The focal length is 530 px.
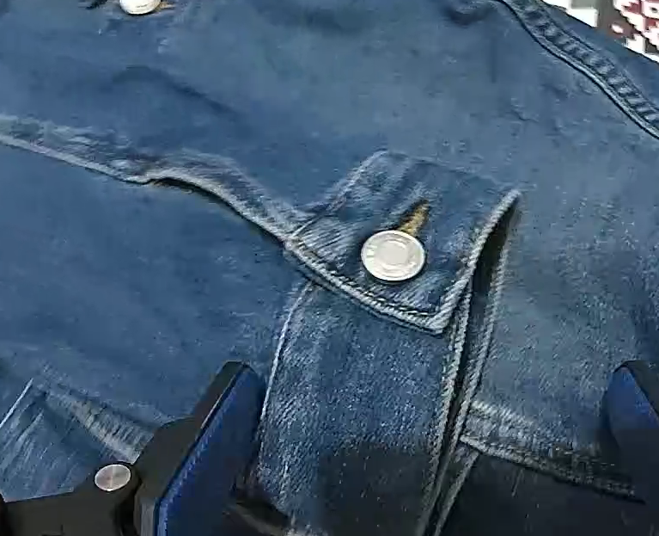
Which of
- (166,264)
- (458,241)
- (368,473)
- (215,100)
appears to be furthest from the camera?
(215,100)

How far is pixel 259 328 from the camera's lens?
0.148 meters

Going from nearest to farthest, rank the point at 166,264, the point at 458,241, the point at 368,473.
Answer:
the point at 368,473, the point at 458,241, the point at 166,264

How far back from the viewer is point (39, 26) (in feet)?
0.776

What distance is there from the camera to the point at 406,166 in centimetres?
16.7

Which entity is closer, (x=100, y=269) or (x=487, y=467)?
(x=487, y=467)

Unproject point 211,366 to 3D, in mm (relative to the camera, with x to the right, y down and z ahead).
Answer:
(-34, 28, 147)

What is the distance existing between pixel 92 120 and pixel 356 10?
0.393 feet

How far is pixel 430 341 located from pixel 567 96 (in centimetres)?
10.4

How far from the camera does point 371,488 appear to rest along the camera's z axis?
0.388 ft

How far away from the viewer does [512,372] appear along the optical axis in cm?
13.3

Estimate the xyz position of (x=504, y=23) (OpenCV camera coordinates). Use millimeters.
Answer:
(65, -94, 180)

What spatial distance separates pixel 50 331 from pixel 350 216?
106 mm

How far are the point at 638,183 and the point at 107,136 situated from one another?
0.196 meters

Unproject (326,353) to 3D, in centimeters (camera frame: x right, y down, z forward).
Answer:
(-0.1, 2.2, 13.5)

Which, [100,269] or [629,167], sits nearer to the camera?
[629,167]

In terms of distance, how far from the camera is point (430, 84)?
0.589 ft

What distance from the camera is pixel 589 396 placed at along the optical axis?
123mm

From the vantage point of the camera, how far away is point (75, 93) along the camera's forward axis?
0.691 ft

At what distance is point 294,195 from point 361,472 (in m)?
0.084

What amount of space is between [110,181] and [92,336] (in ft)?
0.205

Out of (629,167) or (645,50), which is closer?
(629,167)

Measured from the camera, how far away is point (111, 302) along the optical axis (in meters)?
0.163
